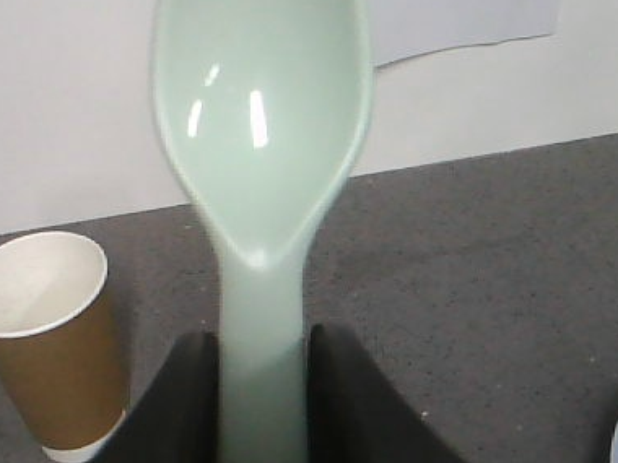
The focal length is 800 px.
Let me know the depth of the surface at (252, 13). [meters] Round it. ~0.14 m
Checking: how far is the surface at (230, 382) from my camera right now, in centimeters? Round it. ~11 cm
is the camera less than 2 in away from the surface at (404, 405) no
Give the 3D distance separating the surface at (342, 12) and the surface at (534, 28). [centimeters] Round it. ~59 cm
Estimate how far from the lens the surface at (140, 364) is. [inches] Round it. ~23 in
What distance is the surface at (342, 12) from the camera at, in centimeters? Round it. ~14 cm
